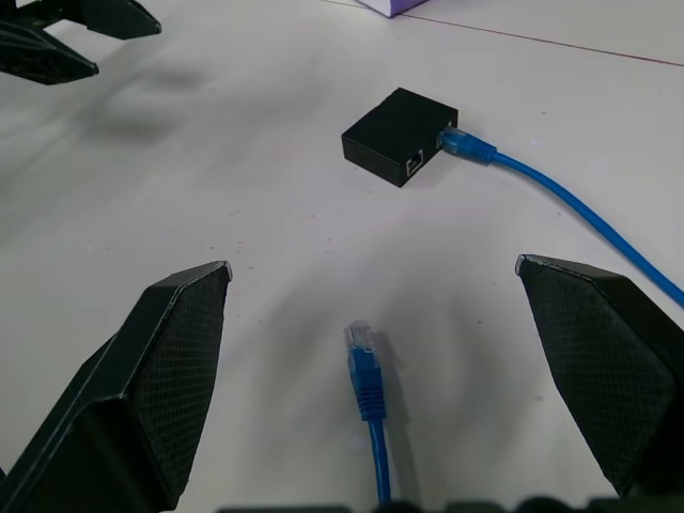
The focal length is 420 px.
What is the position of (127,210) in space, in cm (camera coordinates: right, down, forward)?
(-13.1, -2.9, 26.4)

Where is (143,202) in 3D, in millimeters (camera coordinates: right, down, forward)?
(-121, -34, 265)

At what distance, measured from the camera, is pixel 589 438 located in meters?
0.077

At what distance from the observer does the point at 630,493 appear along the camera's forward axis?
0.216 ft

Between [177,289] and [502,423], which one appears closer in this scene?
[177,289]

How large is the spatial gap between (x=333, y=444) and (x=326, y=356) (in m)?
0.037

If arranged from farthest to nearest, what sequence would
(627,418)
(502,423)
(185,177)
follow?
(185,177) > (502,423) > (627,418)

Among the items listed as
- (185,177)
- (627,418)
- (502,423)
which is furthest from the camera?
(185,177)

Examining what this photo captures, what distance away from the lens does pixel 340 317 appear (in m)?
0.197

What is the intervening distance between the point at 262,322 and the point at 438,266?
0.290 ft

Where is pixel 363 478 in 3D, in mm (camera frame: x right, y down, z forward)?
(10, 84, 159)

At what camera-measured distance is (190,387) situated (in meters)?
0.076

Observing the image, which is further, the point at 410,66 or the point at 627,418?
the point at 410,66

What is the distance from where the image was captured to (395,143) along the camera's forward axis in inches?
8.98

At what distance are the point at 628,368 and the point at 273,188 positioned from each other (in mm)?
212

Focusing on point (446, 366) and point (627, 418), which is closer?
point (627, 418)

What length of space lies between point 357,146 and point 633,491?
19.9 cm

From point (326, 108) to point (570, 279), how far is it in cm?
23.5

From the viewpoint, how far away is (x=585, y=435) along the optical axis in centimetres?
7.8

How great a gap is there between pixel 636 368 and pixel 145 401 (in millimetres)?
74

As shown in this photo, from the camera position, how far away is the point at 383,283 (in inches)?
8.00

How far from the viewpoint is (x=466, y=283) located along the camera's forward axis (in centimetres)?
19.4

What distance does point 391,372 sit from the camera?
0.585 feet
